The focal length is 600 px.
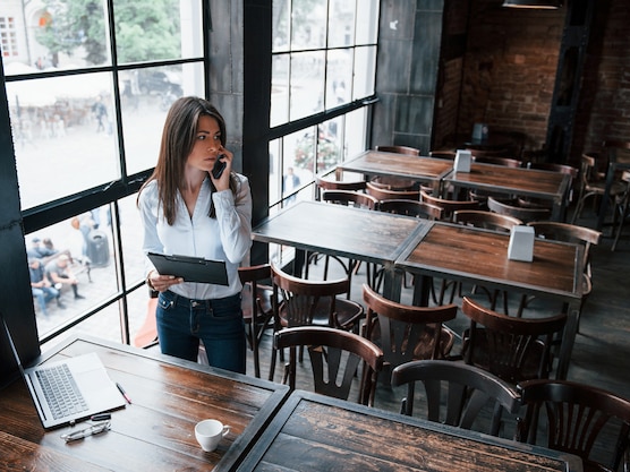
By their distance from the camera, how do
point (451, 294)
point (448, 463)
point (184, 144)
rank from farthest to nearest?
1. point (451, 294)
2. point (184, 144)
3. point (448, 463)

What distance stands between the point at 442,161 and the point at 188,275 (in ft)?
13.8

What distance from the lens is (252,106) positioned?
13.1 ft

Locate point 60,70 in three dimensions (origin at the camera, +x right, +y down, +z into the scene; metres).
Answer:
(-1.12, -0.73, 2.62)

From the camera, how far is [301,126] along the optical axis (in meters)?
5.01

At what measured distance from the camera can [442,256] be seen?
3574mm

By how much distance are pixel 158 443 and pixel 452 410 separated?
1170mm

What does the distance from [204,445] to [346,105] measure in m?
4.79

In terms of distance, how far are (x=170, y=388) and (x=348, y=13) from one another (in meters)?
4.80

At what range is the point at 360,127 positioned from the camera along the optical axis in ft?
22.7

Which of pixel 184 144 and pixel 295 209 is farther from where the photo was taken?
pixel 295 209

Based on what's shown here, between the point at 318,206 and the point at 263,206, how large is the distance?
42 centimetres

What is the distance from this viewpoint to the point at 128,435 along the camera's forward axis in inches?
74.2

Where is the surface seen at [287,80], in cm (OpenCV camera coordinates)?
(-22, -124, 475)

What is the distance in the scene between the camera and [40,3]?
8.12ft

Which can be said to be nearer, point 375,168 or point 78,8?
point 78,8

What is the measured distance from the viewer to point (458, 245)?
379 centimetres

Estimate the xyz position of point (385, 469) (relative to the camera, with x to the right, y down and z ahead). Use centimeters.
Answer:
(21, 70, 179)

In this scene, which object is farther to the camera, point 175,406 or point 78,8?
point 78,8

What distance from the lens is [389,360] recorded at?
10.4 ft

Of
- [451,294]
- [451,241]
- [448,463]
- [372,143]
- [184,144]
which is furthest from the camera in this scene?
[372,143]

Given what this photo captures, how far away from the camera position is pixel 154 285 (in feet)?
7.67

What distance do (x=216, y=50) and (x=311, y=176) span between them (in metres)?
2.07
